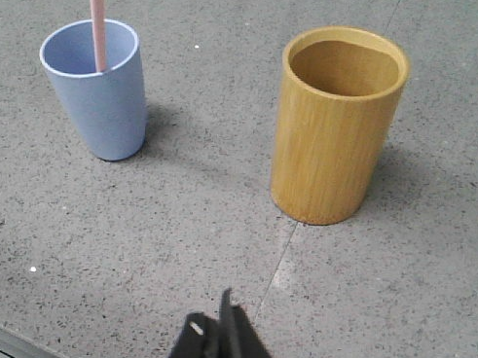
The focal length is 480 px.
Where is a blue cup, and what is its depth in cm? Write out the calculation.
Position in the image: (104, 103)
Endpoints: (64, 107), (141, 69)
Span in the image = √((141 - 64)² + (107 - 69)²) = 86 px
True span ≈ 7.1 cm
Depth = focal length × true span / span in the image = 480 × 7.1 / 86 = 39.6 cm
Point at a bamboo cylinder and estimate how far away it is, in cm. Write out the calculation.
Position in the image: (344, 72)
Endpoints: (290, 215), (358, 29)
Span in the image = √((358 - 290)² + (215 - 29)²) = 198 px
True span ≈ 14.7 cm
Depth = focal length × true span / span in the image = 480 × 14.7 / 198 = 35.6 cm
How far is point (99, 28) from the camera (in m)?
0.309
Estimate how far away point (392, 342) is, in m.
0.334
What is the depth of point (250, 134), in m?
0.467
